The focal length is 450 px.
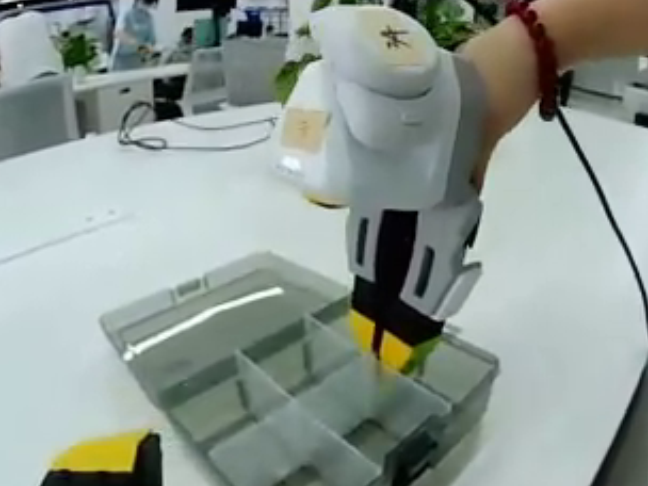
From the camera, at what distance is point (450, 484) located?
214mm

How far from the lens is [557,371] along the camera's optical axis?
11.34 inches

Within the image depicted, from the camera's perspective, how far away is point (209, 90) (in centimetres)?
275.3

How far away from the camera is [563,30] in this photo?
0.159m

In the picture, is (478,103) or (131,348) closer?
(478,103)

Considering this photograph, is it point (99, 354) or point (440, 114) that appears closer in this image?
point (440, 114)

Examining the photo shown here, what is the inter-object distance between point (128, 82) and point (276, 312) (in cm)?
272.6

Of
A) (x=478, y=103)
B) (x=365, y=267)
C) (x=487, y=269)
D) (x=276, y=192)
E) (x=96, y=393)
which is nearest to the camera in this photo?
(x=478, y=103)

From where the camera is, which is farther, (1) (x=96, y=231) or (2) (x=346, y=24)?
(1) (x=96, y=231)

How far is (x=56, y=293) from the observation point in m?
0.390

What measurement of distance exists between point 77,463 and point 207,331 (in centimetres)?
22.4

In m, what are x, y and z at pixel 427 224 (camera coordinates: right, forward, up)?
(0.047, 0.201, 0.008)

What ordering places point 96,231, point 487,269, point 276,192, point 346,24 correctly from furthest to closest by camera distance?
point 276,192
point 96,231
point 487,269
point 346,24

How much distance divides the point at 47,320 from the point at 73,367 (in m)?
0.081

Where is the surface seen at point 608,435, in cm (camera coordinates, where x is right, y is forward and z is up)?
(17.6, 22.6, -12.6)

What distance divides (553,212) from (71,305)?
1.959 feet

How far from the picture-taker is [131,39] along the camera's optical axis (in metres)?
3.256

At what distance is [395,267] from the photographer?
9.15 inches

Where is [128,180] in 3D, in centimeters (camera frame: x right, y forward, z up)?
(-32.6, 69.1, 10.1)

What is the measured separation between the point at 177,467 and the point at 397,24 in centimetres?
24.7

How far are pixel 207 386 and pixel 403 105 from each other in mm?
192

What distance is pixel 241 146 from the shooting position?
866 mm

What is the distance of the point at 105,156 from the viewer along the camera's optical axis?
83.4 centimetres
